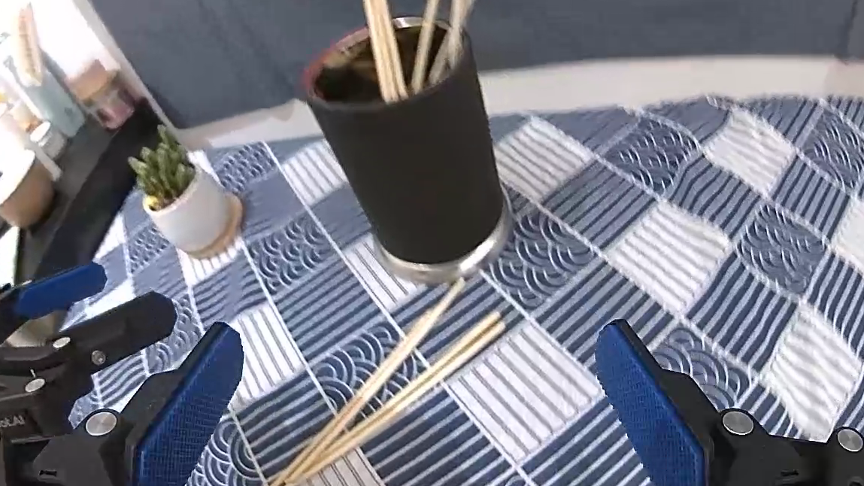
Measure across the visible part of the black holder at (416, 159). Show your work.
True span ≈ 9.6 cm
Opposite edges: (343, 169), (490, 135)
Apparent span = √((490 - 343)² + (169 - 135)²) = 151 px
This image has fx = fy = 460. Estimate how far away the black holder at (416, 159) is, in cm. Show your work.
Distance = focal length · true span / apparent span = 460 · 9.6 / 151 = 29.2 cm
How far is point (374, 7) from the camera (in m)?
0.294
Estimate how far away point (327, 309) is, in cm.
35.7
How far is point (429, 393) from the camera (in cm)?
28.9
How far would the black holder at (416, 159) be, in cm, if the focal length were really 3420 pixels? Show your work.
Distance = focal length · true span / apparent span = 3420 · 9.6 / 151 = 217.4 cm
